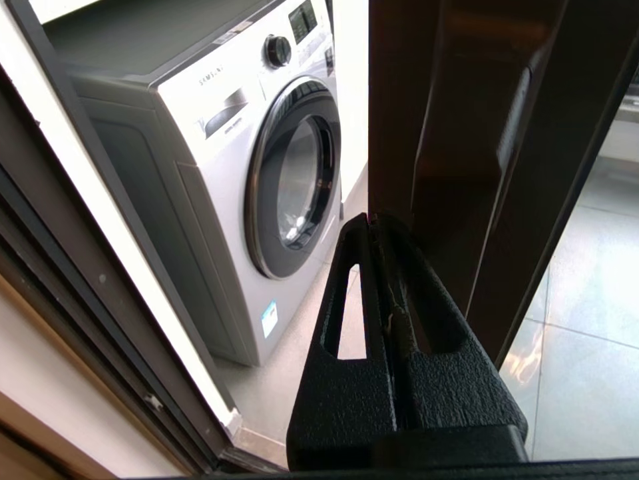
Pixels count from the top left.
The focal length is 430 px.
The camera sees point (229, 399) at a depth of 107.4 centimetres.
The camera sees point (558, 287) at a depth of 117.7 centimetres.
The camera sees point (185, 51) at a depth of 70.6 centimetres.
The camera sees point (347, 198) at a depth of 150.5 centimetres.
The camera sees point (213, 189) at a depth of 78.2 centimetres.
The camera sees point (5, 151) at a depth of 47.8 centimetres.
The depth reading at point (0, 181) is 47.8 centimetres.
